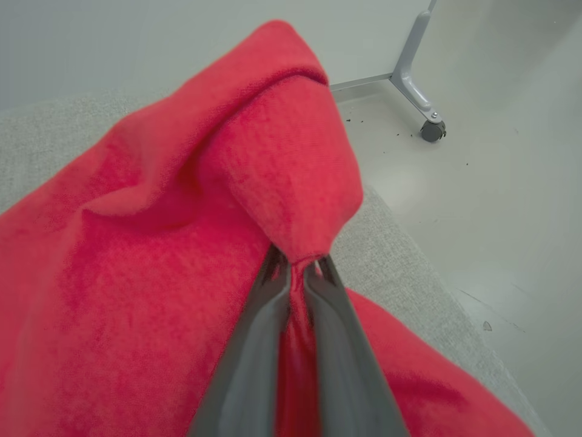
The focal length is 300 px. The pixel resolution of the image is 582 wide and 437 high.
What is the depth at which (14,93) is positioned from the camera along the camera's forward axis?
44.3 cm

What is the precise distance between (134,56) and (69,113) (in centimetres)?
32.3

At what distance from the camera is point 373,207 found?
0.739 feet

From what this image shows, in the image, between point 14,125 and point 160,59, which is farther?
point 160,59

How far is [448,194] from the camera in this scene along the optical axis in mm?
626

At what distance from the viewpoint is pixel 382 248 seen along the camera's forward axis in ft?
0.670

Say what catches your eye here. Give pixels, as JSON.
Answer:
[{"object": "garment", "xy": [140, 292]}, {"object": "pale floor", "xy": [535, 213]}]

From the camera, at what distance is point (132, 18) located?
0.449m

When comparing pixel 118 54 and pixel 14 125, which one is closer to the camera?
pixel 14 125

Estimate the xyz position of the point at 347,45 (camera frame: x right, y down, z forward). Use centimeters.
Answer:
(13.1, -40.2, 68.7)

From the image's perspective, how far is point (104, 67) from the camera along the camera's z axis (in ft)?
1.581

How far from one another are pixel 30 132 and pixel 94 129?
0.049 m

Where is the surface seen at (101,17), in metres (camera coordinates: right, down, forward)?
(-0.285, -0.303, 0.427)

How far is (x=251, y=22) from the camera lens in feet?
1.774

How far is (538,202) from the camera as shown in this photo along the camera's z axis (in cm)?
65.9

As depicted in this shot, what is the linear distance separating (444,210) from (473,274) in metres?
0.138

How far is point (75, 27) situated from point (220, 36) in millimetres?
229
